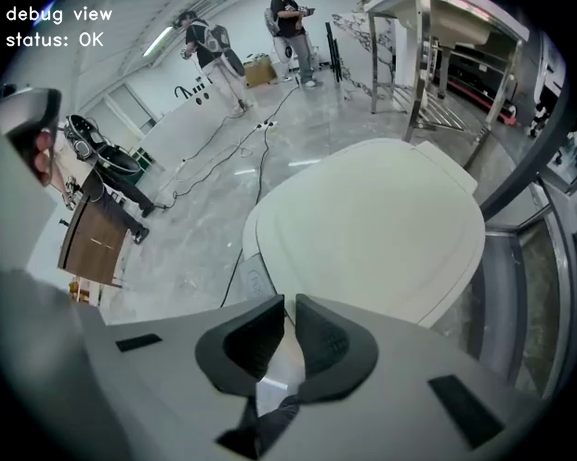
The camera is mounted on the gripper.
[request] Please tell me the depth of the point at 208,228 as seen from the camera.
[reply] Approximately 759 mm.
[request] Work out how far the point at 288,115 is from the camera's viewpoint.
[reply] Around 1105 mm.
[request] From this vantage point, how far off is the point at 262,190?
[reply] The camera is 752 mm from the point at 262,190.
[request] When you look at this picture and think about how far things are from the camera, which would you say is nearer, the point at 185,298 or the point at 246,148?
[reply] The point at 185,298 sits closer.
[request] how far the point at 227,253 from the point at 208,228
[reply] I get 236 mm.
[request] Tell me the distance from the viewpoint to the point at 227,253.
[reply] It's roughly 650 mm from the lens.
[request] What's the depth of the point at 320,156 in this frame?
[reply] Roughly 745 mm from the viewpoint.
